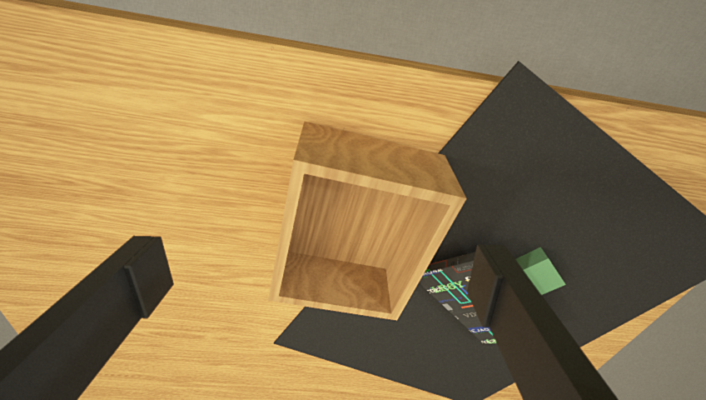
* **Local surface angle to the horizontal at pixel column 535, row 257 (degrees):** 90
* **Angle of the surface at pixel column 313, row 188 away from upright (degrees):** 90
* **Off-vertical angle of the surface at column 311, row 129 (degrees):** 0
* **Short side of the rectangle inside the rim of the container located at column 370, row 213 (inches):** 4
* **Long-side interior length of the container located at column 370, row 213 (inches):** 5
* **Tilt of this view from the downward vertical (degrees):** 36
